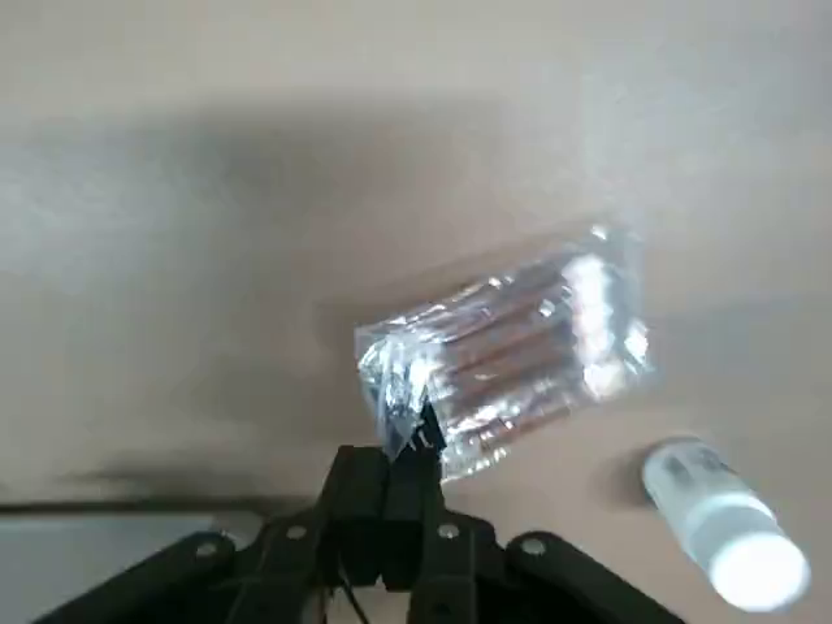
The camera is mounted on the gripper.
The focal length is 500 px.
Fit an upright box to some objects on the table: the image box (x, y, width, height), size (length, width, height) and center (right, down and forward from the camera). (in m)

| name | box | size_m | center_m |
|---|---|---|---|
| white bottle | [642, 438, 168, 174] | [0.031, 0.031, 0.058] | [0.112, 0.077, 0.189] |

